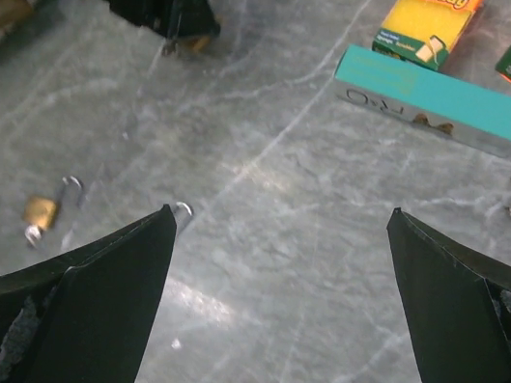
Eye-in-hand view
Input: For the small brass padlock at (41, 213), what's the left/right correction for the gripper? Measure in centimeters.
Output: left 29.0
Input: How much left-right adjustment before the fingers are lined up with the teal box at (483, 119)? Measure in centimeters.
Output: right 17.8
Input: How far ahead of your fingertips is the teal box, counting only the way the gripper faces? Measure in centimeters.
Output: 18.0
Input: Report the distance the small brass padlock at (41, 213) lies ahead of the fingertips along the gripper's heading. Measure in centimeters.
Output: 15.9
